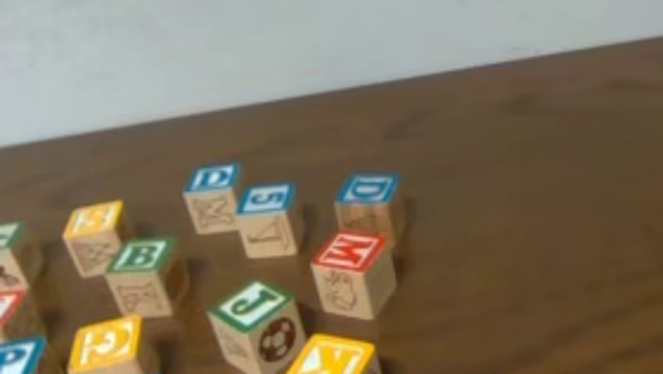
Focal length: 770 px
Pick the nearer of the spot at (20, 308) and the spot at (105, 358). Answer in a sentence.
The spot at (105, 358) is in front.
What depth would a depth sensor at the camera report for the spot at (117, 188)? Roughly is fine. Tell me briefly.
Roughly 552 mm from the viewpoint.
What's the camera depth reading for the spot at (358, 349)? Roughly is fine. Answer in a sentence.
That's 314 mm.
